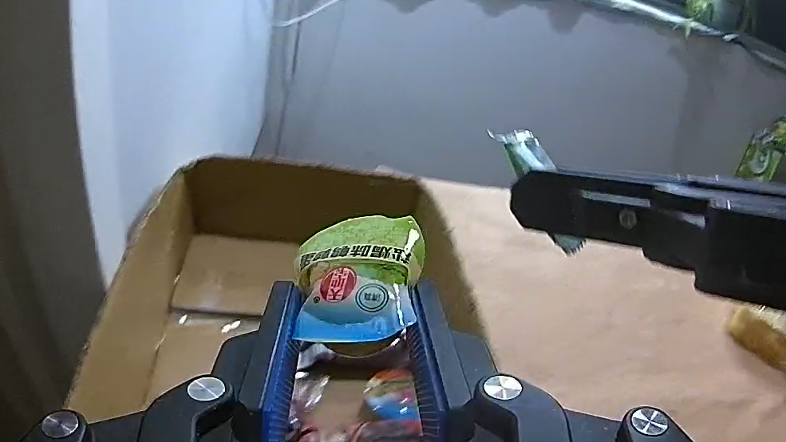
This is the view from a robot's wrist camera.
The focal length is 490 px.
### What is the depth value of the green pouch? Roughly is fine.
0.12 m

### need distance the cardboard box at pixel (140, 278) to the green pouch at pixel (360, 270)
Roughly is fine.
0.16 m

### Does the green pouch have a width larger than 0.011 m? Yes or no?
yes

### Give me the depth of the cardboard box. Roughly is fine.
0.23 m

